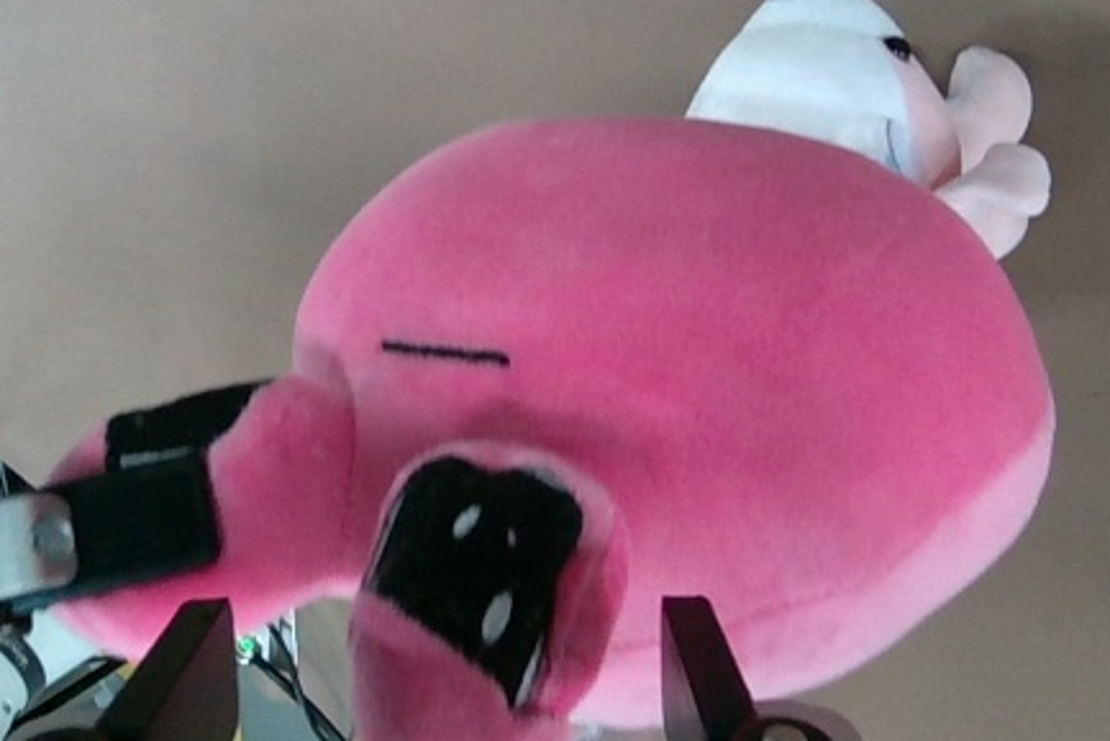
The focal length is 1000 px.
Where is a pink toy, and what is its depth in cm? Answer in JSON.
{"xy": [621, 365], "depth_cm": 18.6}
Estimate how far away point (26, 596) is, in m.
0.17
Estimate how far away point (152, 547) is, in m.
0.18
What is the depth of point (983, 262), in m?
0.20
